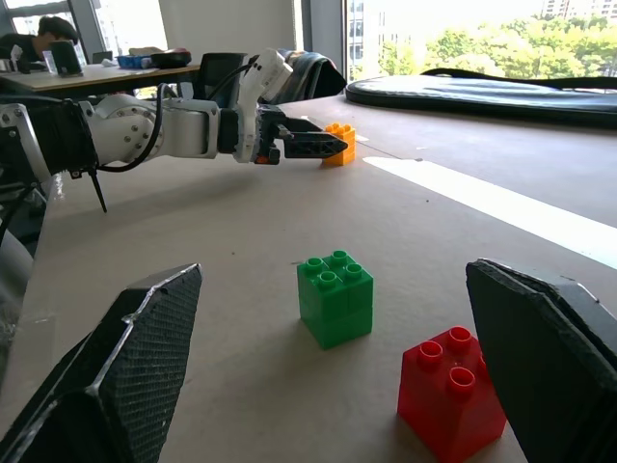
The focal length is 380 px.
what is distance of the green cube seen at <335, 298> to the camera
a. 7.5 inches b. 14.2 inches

a

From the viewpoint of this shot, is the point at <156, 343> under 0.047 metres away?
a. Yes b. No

b

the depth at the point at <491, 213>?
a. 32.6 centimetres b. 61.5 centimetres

a

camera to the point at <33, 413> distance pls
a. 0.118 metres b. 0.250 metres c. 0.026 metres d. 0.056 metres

d

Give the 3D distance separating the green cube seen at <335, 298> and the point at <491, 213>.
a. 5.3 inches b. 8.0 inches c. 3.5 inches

b

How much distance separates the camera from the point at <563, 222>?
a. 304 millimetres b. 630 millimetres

a

